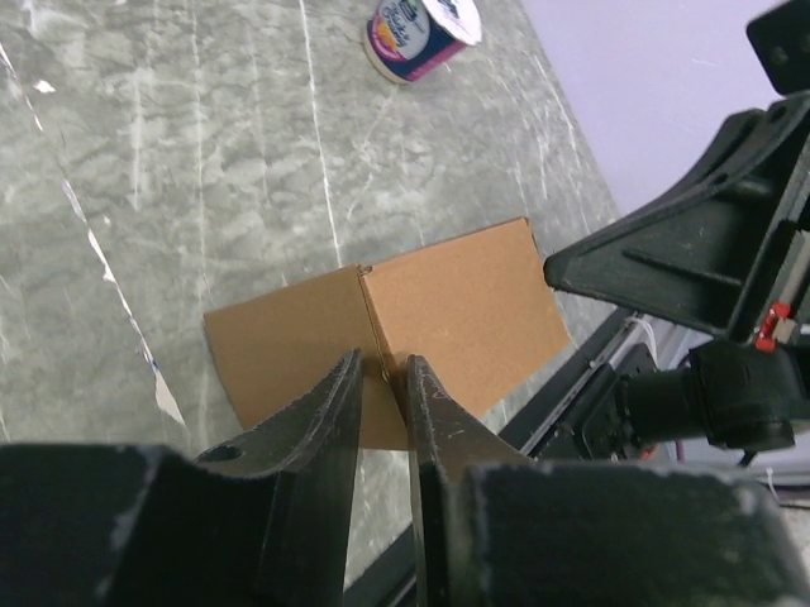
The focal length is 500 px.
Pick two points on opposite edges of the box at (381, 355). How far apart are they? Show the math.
Real size ≈ 14.7 cm
Edges: (233, 405), (552, 298)
Size in the image = √((552 − 233)² + (405 − 298)²) = 336 px
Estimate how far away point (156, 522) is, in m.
0.034
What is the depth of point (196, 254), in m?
0.228
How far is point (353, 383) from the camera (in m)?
0.121
